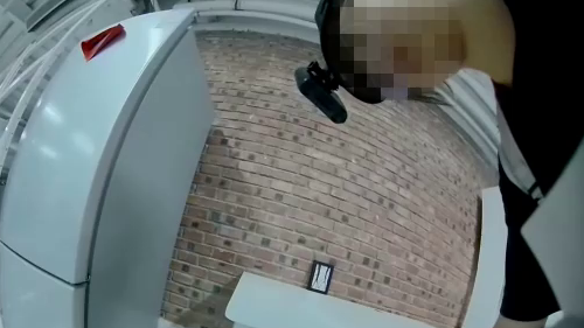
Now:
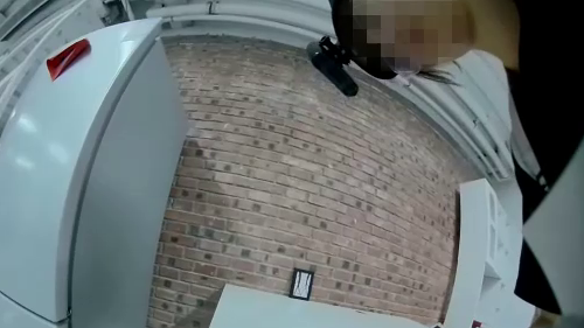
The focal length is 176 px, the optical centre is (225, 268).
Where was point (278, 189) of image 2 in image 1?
[301, 180]
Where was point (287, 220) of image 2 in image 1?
[309, 211]
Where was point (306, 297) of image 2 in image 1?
[324, 290]
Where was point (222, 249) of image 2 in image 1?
[242, 236]
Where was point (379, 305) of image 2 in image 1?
[396, 306]
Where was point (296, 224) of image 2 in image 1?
[317, 216]
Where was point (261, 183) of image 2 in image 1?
[284, 174]
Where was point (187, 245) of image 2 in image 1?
[207, 231]
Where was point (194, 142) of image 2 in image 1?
[219, 132]
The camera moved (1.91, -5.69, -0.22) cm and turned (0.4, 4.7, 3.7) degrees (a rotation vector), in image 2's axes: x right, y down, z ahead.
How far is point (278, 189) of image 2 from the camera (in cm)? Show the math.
Same point in image 1: (301, 180)
Lens distortion: too large to triangulate
Estimated depth ~ 81.9 cm
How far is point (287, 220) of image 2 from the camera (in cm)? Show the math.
Same point in image 1: (309, 211)
Lens distortion: too large to triangulate
Estimated depth ~ 83.2 cm
